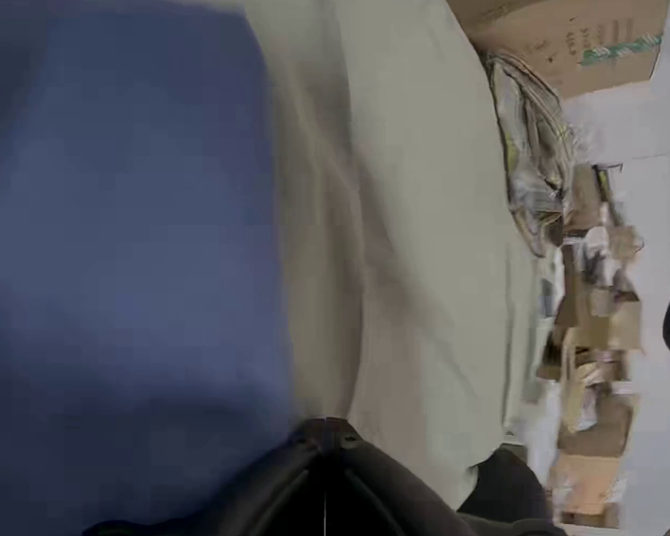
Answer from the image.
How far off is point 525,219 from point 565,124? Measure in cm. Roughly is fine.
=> Approximately 30 centimetres.
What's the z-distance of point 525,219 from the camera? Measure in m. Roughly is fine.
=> I'd say 0.35 metres.
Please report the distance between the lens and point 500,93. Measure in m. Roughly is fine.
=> 0.38 metres or so.
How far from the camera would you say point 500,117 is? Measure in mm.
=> The depth is 369 millimetres.
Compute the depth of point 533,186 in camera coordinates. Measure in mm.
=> Close to 365 millimetres.
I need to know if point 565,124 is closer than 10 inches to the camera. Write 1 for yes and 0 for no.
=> 0
